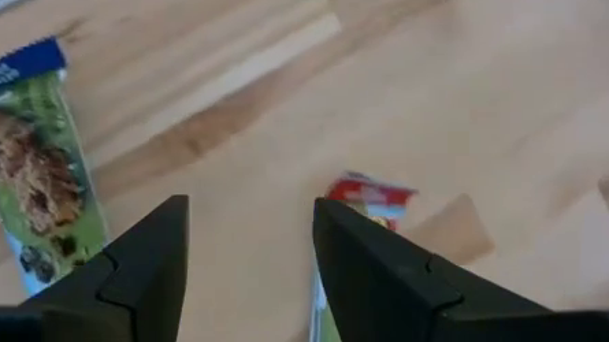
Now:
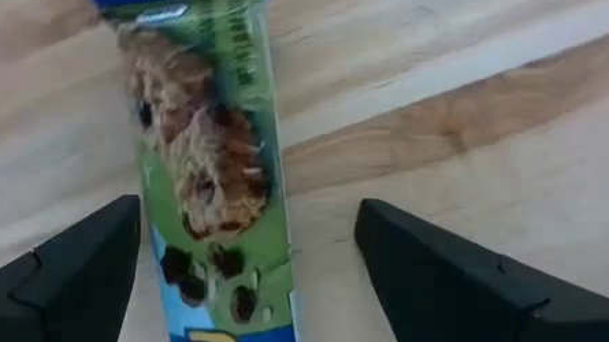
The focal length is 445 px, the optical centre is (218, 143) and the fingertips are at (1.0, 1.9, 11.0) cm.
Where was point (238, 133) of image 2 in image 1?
[57, 164]
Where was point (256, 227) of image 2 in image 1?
[80, 220]
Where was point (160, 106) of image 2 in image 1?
[3, 155]
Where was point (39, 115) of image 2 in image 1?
out of view
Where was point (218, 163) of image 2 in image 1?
[47, 184]
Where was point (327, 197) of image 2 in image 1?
[124, 196]
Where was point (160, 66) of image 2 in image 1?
out of view
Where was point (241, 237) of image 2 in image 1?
[71, 228]
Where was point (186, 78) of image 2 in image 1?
[17, 135]
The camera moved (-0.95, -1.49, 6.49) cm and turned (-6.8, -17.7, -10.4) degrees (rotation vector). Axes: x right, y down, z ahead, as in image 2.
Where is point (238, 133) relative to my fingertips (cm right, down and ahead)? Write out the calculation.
In image 1: (57, 164)
Lens distortion: small
Corrected for the turn = (57, 164) rotated by (6.8, 17.7, 10.4) degrees = (204, 96)
Disparity in y = 96 - 133 = -37 px
Pixels from centre = 96 - 143 = -47 px
Depth = (focal length * move down - pixels from centre * move ahead) / disparity = (445 * (-1.49) - (-47) * 6.49) / (-37) = (-663.05 - (-305.03)) / (-37) = -358.02 / (-37) = 9.7 cm
Right of the camera = (x - centre x) * depth / focal length = (238 - 218) * 9.7 / 445 = 0.4 cm
Down from the camera = (y - centre y) * depth / focal length = (133 - 143) * 9.7 / 445 = -0.2 cm
From the fingertips = (right, down, depth) - fingertips = (0.4, -0.2, 9.7) - (1.0, 1.9, 11.0) = (-0.6, -2.1, -1.3) cm
Between the fingers? no
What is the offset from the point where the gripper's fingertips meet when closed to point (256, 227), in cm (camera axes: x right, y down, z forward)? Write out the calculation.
In image 1: (80, 220)
Lens distortion: small
Corrected for the turn = (80, 220) rotated by (6.8, 17.7, 10.4) degrees = (216, 151)
Disparity in y = 151 - 227 = -76 px
Pixels from centre = 151 - 143 = 8 px
Depth = (focal length * move down - pixels from centre * move ahead) / disparity = (445 * (-1.49) - 8 * 6.49) / (-76) = (-663.05 - 51.92) / (-76) = -714.97 / (-76) = 9.4 cm
Right of the camera = (x - centre x) * depth / focal length = (256 - 218) * 9.4 / 445 = 0.8 cm
Down from the camera = (y - centre y) * depth / focal length = (227 - 143) * 9.4 / 445 = 1.8 cm
From the fingertips = (right, down, depth) - fingertips = (0.8, 1.8, 9.4) - (1.0, 1.9, 11.0) = (-0.2, -0.1, -1.6) cm
Between the fingers? yes
